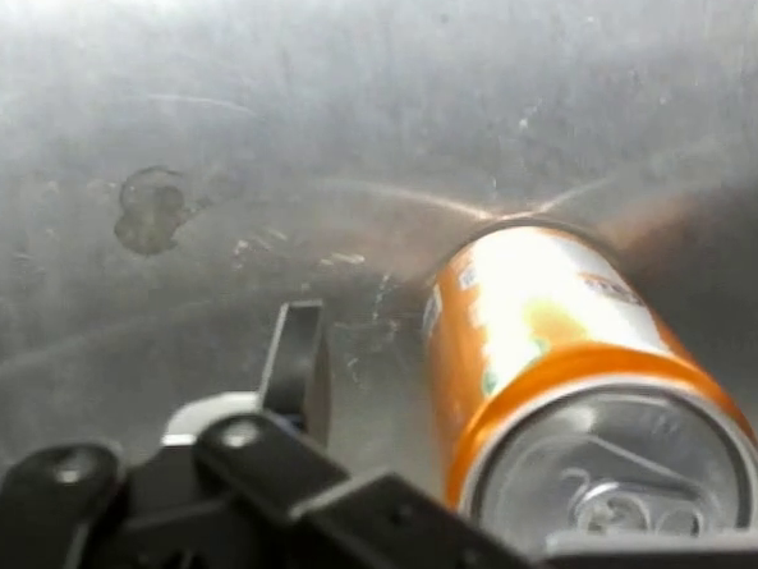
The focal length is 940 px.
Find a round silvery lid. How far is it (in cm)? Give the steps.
Location: (624, 460)
Endpoints: (477, 478), (753, 449)
Size in the image = sqrt((753 - 477)**2 + (478 - 449)**2) = 278 px
Actual size ~ 4.9 cm
Distance from the camera = focal length * actual size / size in the image = 940 * 4.9 / 278 = 16.6 cm
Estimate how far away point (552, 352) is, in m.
0.168
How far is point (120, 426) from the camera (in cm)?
24.8
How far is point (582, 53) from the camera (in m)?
0.235
